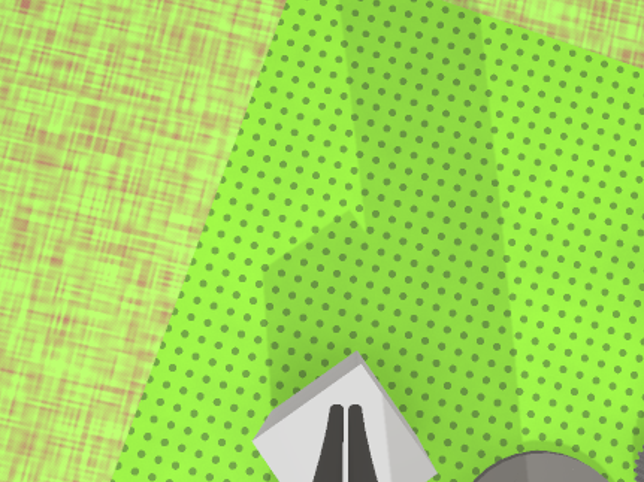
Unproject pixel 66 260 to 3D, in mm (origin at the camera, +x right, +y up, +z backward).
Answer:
(-131, -11, -256)

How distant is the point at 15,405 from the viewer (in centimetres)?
24.7

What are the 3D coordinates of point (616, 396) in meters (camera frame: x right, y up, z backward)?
(0.154, -0.081, -0.232)

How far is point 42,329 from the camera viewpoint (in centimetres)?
25.2

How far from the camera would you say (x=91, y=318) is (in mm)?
251

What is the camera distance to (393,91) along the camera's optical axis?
0.259 metres

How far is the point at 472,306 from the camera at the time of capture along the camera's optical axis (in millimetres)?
242

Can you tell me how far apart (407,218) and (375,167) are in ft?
0.104

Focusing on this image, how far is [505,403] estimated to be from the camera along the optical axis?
0.769 feet

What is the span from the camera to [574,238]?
0.800 feet

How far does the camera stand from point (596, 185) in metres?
0.247

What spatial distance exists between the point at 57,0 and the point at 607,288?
0.331 m

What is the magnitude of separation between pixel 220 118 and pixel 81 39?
86mm
